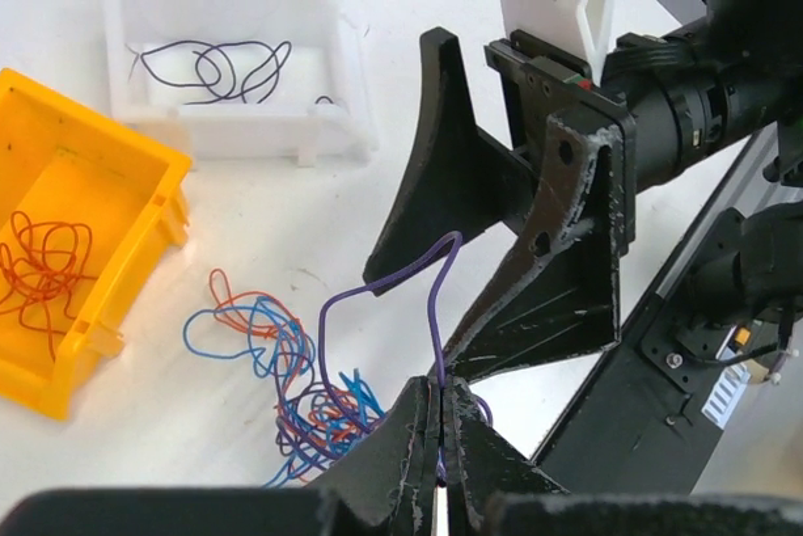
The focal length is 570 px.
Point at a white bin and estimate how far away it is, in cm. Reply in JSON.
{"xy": [296, 127], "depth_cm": 40.7}
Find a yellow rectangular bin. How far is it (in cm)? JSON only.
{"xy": [38, 216], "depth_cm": 39.0}
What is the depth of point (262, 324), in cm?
42.3
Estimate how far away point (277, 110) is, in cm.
38.4
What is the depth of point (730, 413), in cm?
52.4
